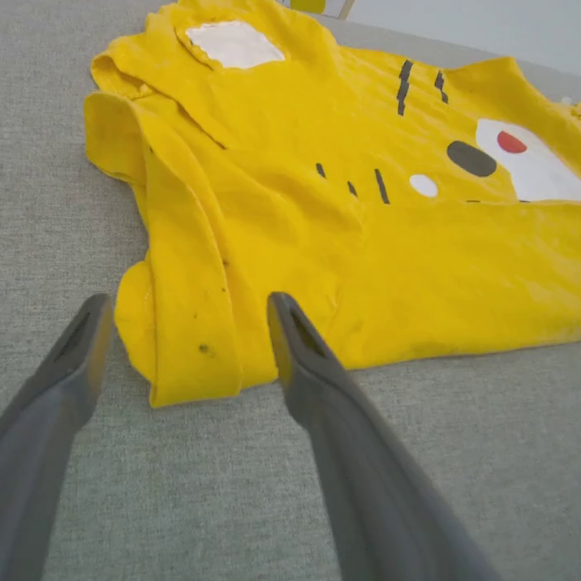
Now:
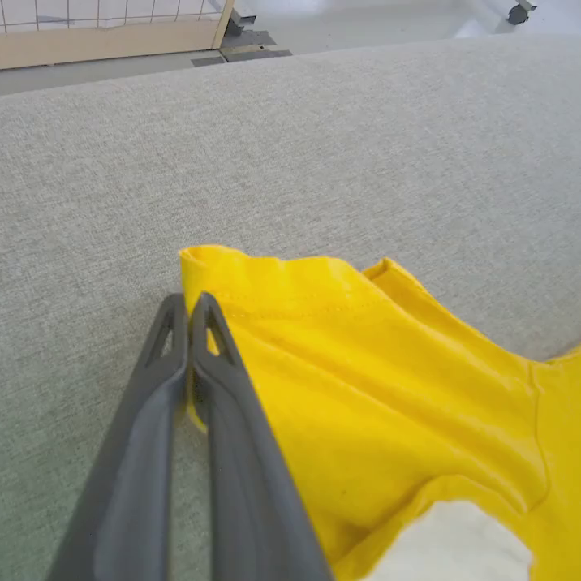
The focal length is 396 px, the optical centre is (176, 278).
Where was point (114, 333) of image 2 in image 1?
[117, 24]
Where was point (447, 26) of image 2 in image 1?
hidden
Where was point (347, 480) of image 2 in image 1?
[202, 85]
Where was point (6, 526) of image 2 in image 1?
[47, 46]
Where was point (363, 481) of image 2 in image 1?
[210, 88]
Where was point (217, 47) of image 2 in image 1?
hidden
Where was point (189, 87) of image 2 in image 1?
out of view
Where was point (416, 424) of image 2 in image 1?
[253, 85]
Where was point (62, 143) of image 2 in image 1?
out of view
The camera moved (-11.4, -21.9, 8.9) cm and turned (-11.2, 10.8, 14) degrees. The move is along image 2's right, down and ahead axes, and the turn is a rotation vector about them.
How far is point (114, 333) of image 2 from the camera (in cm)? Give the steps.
Match in image 1: (117, 24)
Lens distortion: small
Corrected for the turn = (117, 24) rotated by (11.2, -10.8, -14) degrees = (-67, -87)
Parallax in y = -87 - 333 = -420 px
Pixels from centre = -87 - 278 = -365 px
Depth = (focal length × move down - pixels from centre × move ahead) / parallax = (396 × (-21.9) - (-365) × 8.9) / (-420) = (-8672.4 - (-3248.5)) / (-420) = -5423.9 / (-420) = 12.9 cm
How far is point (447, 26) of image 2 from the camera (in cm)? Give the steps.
Match in image 1: hidden, so can't triangulate
Depth ≈ 107.8 cm
